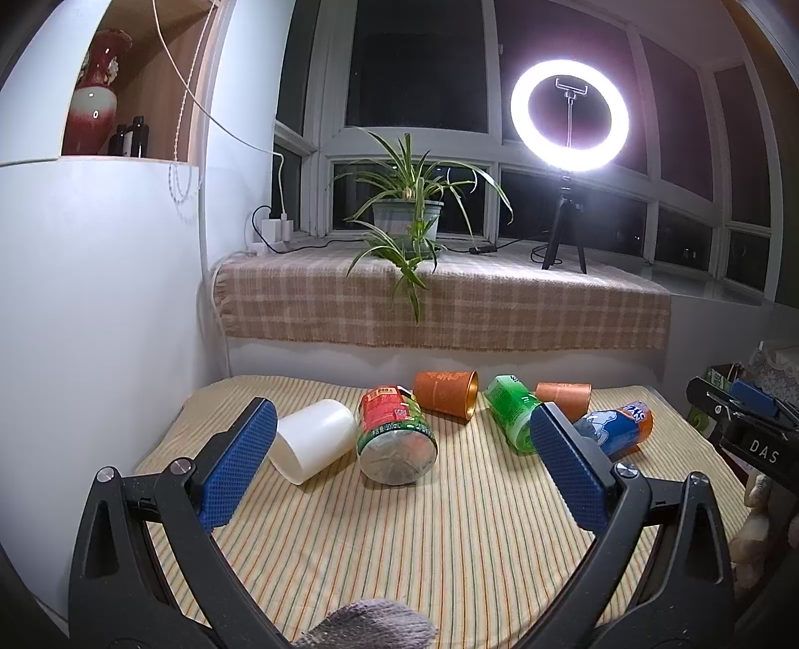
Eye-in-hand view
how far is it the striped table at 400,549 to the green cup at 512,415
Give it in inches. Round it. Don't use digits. nine inches
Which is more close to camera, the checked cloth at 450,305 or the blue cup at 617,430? the blue cup
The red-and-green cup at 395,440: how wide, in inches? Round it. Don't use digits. three inches
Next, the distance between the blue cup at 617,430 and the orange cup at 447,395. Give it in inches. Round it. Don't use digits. ten inches
